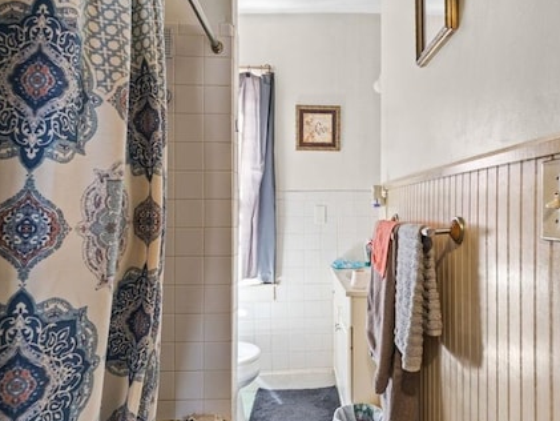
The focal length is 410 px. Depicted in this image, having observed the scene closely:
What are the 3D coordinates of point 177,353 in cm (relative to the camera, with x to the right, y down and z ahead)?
(-34, 49, 144)

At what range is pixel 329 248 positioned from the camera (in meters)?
2.99

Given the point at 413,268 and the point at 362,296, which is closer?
the point at 413,268

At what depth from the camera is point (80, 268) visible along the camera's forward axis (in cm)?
60

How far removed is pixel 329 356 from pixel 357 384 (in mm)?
943

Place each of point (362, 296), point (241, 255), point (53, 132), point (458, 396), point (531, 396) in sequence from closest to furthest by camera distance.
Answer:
point (53, 132)
point (531, 396)
point (458, 396)
point (362, 296)
point (241, 255)

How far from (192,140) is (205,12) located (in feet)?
1.51

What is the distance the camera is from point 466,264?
0.97 meters

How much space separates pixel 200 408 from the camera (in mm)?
1438

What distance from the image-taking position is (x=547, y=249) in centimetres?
63

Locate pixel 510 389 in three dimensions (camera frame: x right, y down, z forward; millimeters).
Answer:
(450, 349, 756)

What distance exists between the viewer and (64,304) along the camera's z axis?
58 centimetres

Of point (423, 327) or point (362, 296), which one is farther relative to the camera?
point (362, 296)

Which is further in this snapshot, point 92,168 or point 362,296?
point 362,296

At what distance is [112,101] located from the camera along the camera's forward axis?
2.13ft

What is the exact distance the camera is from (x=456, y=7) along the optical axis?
3.29ft

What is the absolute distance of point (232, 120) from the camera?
1440mm

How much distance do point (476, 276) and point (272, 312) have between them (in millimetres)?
2258

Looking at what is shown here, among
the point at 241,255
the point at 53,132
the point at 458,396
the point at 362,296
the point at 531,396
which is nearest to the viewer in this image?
the point at 53,132

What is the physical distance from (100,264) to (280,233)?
2411 mm

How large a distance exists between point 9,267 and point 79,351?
143 mm

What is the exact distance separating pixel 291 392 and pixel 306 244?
101 centimetres

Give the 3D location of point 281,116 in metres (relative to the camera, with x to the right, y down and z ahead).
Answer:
(0.02, -0.70, 3.03)
